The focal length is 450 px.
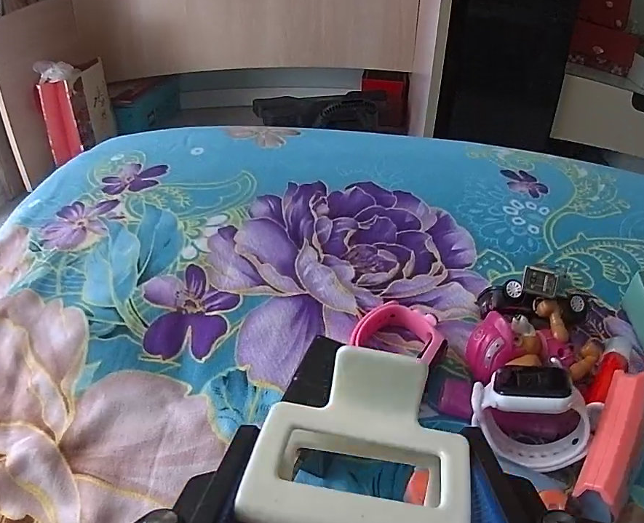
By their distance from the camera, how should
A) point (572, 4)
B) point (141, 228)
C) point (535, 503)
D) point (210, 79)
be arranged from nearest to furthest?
point (535, 503) < point (141, 228) < point (572, 4) < point (210, 79)

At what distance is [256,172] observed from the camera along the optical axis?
399 mm

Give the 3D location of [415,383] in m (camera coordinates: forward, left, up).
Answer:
(0.111, -0.024, -0.032)

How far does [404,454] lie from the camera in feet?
0.319

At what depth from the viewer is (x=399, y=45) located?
1.300 m

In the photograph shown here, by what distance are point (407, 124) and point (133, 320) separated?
1296 mm

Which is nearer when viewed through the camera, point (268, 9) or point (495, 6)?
point (495, 6)

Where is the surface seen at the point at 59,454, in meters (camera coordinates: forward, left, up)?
(0.184, 0.137, -0.093)

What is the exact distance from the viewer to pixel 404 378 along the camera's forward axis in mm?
111

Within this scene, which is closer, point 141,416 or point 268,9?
point 141,416

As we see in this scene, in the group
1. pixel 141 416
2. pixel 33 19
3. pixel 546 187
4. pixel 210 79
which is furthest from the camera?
pixel 210 79

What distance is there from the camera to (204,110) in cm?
164.8

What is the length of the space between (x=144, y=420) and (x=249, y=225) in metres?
0.171

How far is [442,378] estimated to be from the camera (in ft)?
0.757

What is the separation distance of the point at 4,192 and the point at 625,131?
206.3 centimetres

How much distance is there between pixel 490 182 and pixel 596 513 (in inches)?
11.66

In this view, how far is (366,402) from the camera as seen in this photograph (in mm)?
108

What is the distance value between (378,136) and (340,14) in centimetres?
102.7

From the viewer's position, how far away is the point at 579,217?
0.348 meters

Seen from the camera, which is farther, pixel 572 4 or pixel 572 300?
pixel 572 4

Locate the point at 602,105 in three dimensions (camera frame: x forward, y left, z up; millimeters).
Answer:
(1154, -865, 525)

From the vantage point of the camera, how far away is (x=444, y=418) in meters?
0.210

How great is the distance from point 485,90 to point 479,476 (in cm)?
131.3
